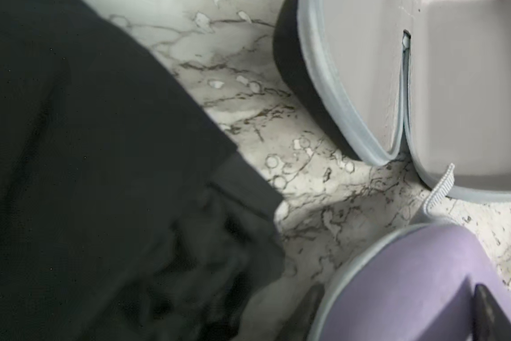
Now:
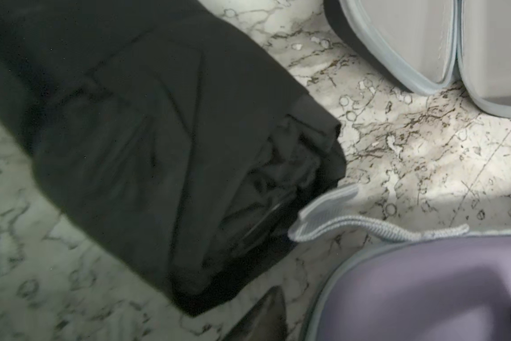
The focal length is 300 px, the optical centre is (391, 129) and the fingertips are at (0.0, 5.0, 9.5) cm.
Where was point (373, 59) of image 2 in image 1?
[325, 112]
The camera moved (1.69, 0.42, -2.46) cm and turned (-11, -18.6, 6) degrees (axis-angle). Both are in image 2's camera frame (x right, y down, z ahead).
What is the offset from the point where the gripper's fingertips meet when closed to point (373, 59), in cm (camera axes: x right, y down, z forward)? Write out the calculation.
In image 1: (325, 112)
Lens distortion: small
Without the rotation = (325, 112) rotated by (11, 18.6, -6) degrees = (419, 55)
Shift in x = 419 - 373 = 46 px
Pixels from centre = 419 - 391 = 28 px
Depth = (focal length · move right - pixels from centre · move ahead) / shift = (300 · 1.69 - 28 · (-2.46)) / 46 = (507 - (-68.88)) / 46 = 575.88 / 46 = 12.5 cm
Right of the camera = (x - centre x) · depth / focal length = (373 - 391) · 12.5 / 300 = -0.8 cm
Down from the camera = (y - centre y) · depth / focal length = (59 - 129) · 12.5 / 300 = -2.9 cm
From the fingertips = (right, down, depth) - fingertips = (-0.8, -2.9, 12.5) - (0.0, 5.0, 9.5) = (-0.8, -7.9, 3.0) cm
Between the fingers? no
